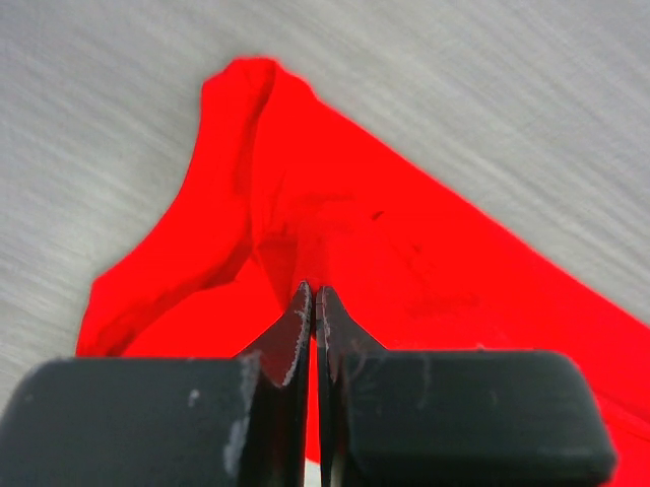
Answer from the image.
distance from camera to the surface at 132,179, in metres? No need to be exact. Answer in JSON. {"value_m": 0.25}
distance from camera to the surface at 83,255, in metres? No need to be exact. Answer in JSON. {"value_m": 0.25}
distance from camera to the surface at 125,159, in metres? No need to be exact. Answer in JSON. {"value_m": 0.25}
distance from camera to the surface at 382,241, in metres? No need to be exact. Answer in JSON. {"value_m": 0.30}
